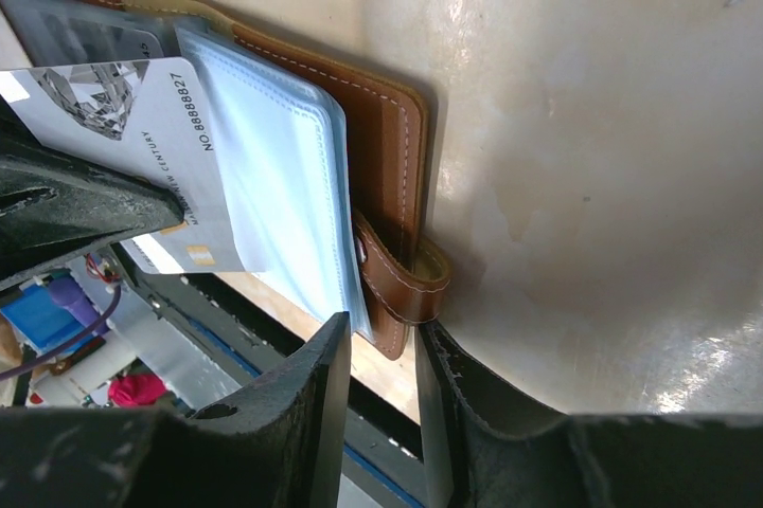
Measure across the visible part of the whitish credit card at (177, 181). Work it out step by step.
Real size ≈ 8.4 cm
Opposite edges: (83, 64), (250, 270)
Apparent size = √((250 - 83)² + (270 - 64)²) = 265 px
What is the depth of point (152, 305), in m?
0.417
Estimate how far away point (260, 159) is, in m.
0.126
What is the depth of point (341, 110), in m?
0.101
